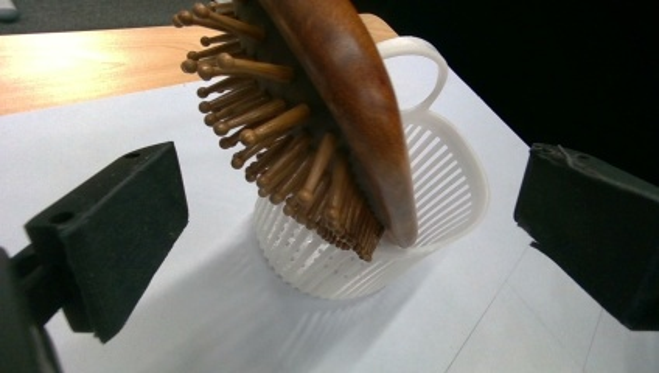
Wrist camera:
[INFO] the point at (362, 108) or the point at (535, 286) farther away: The point at (535, 286)
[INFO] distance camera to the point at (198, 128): 26.4 cm
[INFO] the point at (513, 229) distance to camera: 35.7 cm
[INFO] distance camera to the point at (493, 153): 42.7 cm
